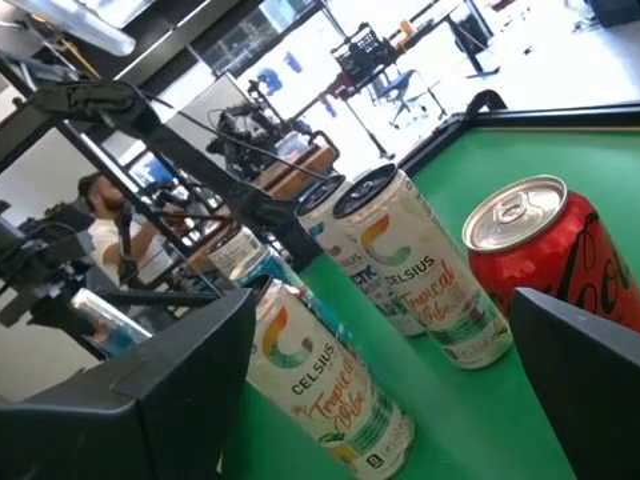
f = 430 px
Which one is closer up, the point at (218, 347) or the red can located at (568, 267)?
the point at (218, 347)
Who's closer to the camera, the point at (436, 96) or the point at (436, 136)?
the point at (436, 136)
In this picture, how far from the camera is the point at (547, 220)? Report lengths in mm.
190 mm
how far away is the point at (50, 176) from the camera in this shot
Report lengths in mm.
3106 mm
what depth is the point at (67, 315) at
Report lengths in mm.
612 mm
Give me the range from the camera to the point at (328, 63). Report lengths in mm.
3534 mm
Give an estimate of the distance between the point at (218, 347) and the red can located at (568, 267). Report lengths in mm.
168 mm
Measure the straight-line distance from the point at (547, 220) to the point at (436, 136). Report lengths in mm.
616 mm
